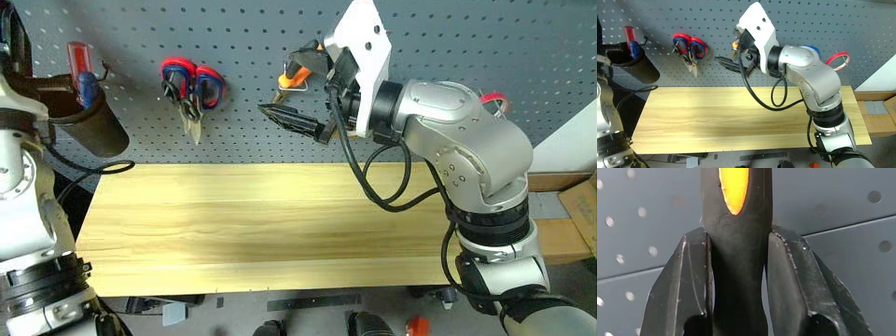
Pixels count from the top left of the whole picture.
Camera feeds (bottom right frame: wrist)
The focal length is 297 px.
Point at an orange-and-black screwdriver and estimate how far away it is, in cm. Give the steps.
Location: (733, 201)
Edge pixels: (705, 230), (770, 229)
Size in the image = √((770 − 705)² + (230 − 229)²) = 65 px
True size ≈ 2.0 cm
Distance = focal length × true size ÷ size in the image = 297 × 2.0 ÷ 65 = 9.1 cm
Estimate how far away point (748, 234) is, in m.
0.090
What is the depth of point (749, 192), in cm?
8.9
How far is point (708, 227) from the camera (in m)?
0.093
